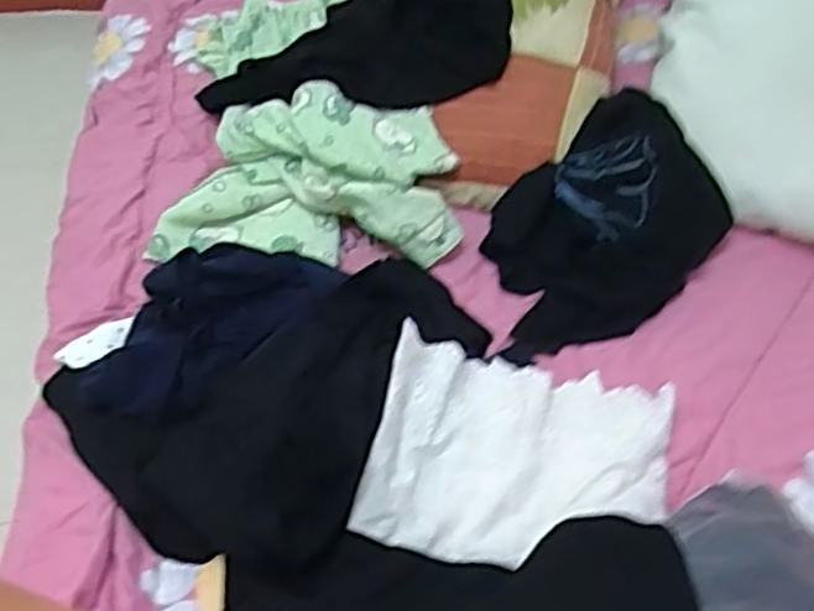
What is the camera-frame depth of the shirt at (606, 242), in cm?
93.8
